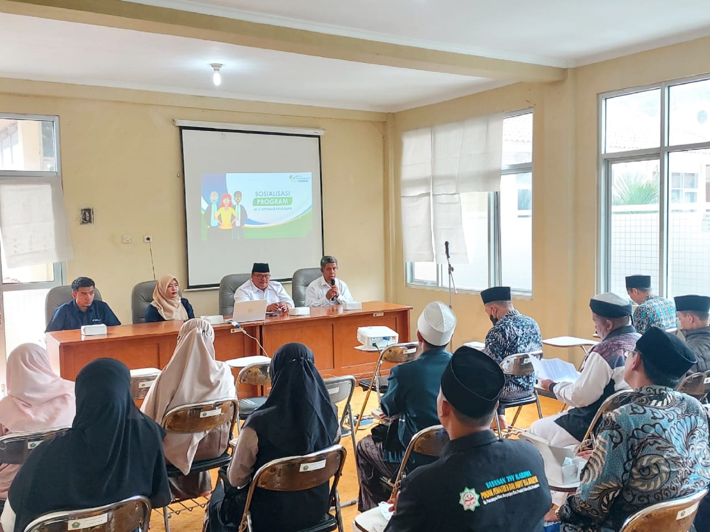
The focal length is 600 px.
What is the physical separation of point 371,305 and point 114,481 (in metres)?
4.04

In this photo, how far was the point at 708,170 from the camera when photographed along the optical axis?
4746 millimetres

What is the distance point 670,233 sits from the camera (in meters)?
5.03

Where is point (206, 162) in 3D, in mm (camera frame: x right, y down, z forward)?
(-1619, -1126, 6570)

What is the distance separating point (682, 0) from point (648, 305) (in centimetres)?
201

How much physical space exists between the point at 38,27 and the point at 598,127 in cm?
457

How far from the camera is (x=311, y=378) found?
91.8 inches

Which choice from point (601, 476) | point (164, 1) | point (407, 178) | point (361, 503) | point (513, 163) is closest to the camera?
point (601, 476)

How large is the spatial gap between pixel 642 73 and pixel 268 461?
4541 mm

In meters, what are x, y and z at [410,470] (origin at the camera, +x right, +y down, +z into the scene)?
(0.24, 0.90, 2.64)

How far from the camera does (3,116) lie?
560 centimetres

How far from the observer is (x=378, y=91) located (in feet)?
22.0

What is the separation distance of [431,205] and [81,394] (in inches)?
221

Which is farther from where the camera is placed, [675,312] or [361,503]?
[675,312]

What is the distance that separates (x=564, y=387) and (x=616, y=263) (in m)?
2.85

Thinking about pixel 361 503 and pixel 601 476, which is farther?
pixel 361 503

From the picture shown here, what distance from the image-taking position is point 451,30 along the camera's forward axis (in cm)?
449

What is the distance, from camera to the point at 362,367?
566cm

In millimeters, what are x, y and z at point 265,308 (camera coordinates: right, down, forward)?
(-767, 363, 5145)

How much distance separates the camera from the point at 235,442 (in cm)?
281

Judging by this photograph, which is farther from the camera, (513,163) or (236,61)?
(513,163)

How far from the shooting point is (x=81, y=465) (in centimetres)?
189

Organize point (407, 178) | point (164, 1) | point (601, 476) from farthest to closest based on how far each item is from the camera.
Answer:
point (407, 178) → point (164, 1) → point (601, 476)
